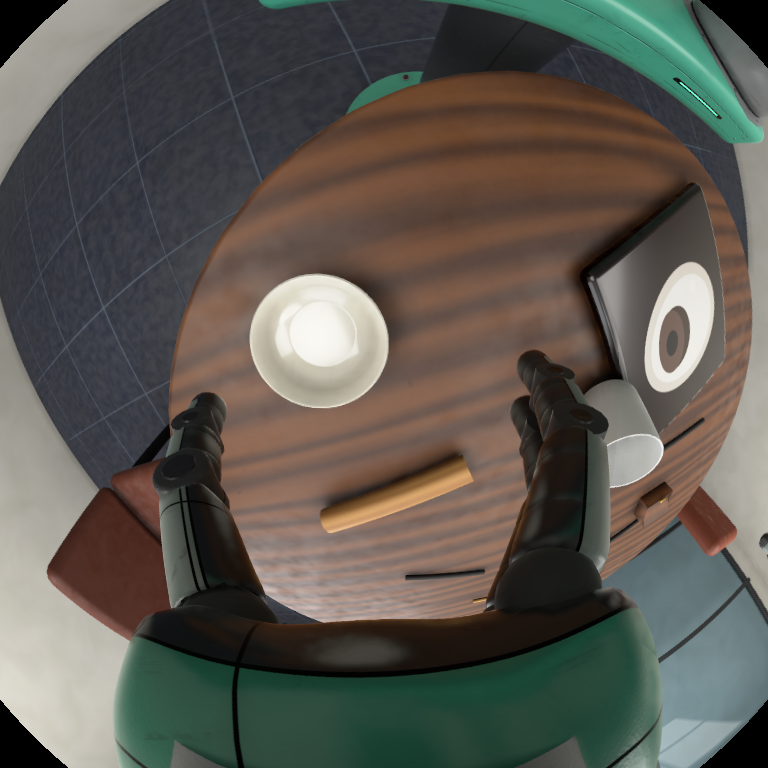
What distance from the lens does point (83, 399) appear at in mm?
1056

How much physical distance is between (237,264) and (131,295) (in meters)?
1.12

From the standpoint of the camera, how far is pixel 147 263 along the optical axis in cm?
83.3

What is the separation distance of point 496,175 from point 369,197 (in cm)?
12.2

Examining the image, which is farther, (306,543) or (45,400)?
(45,400)

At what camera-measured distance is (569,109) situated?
0.582ft

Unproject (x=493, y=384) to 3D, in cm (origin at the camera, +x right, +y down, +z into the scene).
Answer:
(12.1, 0.1, 31.5)

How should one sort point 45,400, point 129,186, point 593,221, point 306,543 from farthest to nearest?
point 45,400, point 129,186, point 306,543, point 593,221

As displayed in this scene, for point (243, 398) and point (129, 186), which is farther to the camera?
point (129, 186)

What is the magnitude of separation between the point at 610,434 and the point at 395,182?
323 mm

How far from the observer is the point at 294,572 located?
470 mm

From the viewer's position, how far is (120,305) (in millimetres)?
886

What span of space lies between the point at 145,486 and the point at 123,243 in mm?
935

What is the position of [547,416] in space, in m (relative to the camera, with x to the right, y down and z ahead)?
(0.049, 0.010, 0.081)

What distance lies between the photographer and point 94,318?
88.9 cm

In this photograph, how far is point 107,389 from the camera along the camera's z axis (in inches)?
41.09

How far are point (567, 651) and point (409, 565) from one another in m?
0.54

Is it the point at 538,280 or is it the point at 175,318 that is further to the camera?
the point at 175,318

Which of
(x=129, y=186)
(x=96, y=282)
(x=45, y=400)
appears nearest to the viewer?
(x=129, y=186)

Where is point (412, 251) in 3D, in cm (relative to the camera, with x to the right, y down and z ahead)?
(2.6, -12.0, 25.2)

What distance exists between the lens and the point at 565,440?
62 millimetres

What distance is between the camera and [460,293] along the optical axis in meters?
0.27

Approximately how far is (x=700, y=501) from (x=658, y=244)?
57.04 inches
